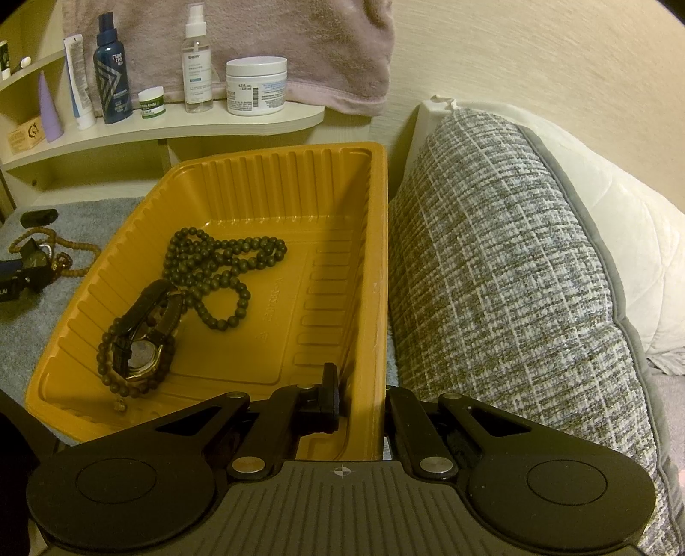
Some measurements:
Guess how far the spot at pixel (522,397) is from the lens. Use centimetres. around 13.9 centimetres
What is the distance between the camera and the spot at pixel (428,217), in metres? around 0.224 metres
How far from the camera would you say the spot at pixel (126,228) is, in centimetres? around 20.8 centimetres
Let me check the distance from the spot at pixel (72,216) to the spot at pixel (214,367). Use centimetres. around 32.4 centimetres
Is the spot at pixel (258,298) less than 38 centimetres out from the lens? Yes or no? yes
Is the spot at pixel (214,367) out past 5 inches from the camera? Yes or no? yes
